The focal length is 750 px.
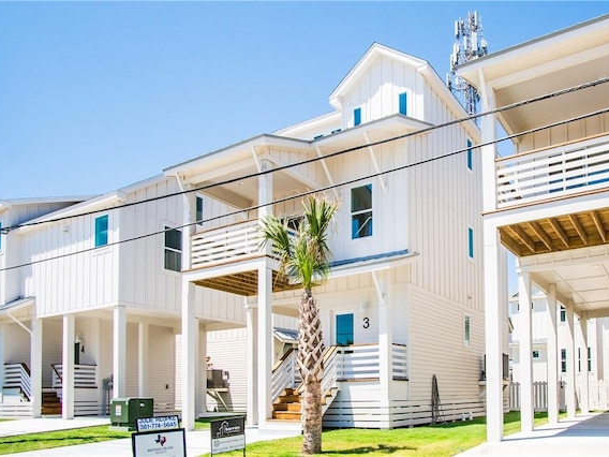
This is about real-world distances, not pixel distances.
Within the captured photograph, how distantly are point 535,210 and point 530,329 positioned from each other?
321 centimetres

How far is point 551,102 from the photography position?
59.7 feet

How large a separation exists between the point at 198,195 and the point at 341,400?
11.7 meters

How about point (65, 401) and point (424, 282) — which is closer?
point (424, 282)

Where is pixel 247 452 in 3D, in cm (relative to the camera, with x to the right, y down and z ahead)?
(-120, 466, 1562)

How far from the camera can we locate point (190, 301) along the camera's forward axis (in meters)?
22.7

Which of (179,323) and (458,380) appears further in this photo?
(179,323)

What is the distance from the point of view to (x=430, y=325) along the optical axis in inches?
900

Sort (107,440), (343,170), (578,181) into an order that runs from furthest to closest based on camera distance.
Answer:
(343,170) > (107,440) > (578,181)

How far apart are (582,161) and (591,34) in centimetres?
241

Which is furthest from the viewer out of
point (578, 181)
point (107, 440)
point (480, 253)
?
point (480, 253)

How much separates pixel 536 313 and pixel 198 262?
27582 millimetres

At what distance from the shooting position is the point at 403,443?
1603 centimetres

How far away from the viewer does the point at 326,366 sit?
826 inches

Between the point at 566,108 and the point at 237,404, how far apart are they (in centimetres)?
2401

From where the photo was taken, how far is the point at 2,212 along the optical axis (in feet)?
103

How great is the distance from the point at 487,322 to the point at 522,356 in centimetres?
251

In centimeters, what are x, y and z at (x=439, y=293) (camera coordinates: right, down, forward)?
(423, 204, 2360)

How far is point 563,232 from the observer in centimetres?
1610

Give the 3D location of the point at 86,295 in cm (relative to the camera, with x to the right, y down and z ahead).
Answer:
(-794, 244, 2727)

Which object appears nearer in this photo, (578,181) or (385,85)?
(578,181)

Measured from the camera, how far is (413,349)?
846 inches

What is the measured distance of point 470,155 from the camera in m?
28.1
